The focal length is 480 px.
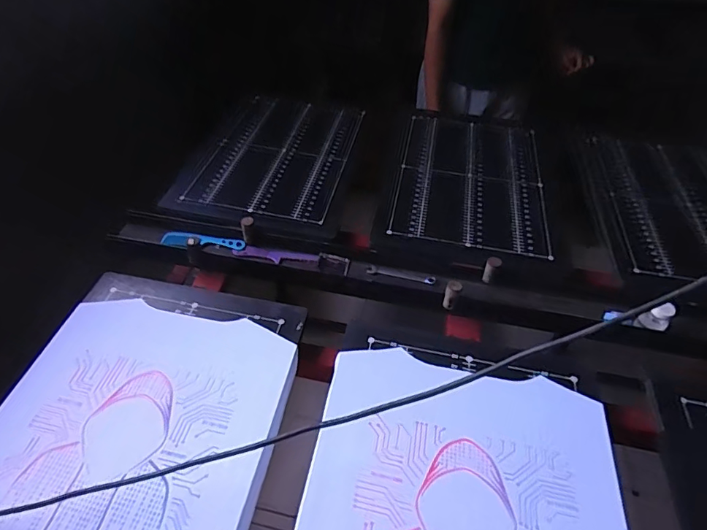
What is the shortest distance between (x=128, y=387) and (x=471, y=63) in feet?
4.903

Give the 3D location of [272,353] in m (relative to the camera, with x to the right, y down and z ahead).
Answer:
(-0.134, 0.146, 0.777)

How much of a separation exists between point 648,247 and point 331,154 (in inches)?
29.38

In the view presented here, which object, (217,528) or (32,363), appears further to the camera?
(32,363)

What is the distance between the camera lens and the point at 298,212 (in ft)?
3.465

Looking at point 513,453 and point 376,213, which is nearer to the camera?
point 513,453

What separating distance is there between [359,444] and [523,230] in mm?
616

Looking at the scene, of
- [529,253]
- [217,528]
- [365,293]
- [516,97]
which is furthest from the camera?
[516,97]

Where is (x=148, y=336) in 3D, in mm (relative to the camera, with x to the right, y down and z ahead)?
(-352, 123, 796)

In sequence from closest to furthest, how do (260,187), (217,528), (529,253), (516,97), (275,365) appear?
(217,528)
(275,365)
(529,253)
(260,187)
(516,97)

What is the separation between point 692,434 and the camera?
72.5cm

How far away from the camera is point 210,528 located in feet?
1.929

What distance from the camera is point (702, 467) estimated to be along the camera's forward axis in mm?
687

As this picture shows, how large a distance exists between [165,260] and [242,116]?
528 mm

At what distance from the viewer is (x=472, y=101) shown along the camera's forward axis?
64.91 inches

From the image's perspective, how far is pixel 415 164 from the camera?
1.223 meters

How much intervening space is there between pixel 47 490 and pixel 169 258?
0.564 m

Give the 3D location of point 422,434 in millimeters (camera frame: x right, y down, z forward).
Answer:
(99, 245, 695)

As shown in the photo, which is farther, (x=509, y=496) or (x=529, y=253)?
(x=529, y=253)

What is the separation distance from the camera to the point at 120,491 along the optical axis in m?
0.610

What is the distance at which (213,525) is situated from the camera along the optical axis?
590 millimetres

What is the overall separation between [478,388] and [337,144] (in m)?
0.773

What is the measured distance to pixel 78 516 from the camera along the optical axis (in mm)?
595
